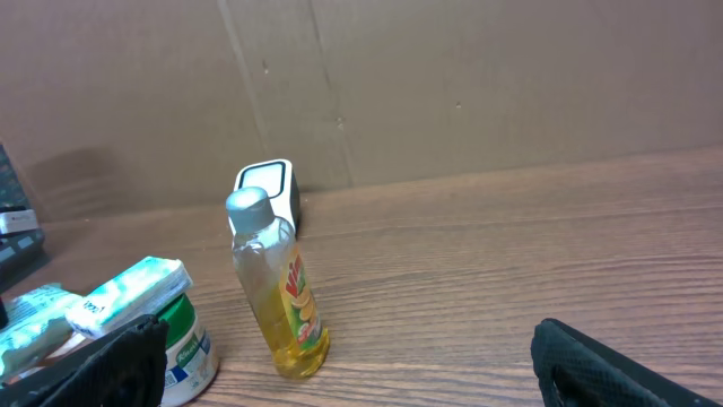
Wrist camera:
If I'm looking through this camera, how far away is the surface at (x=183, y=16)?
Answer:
22.7 in
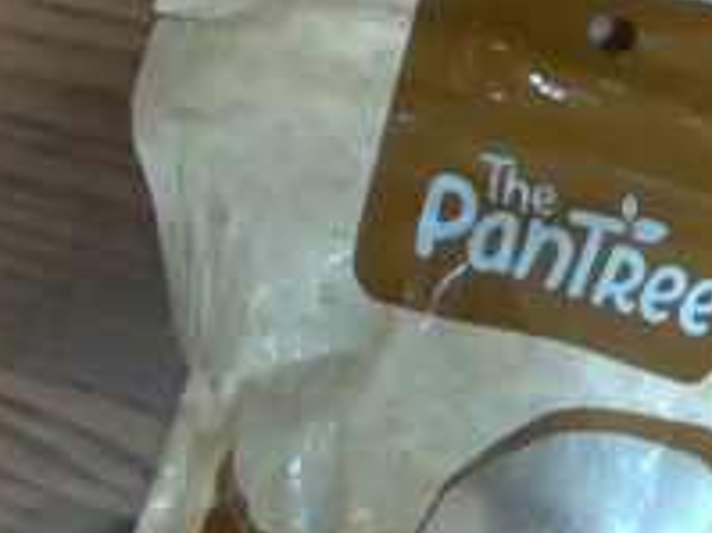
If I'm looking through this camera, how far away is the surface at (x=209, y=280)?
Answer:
7.5 in
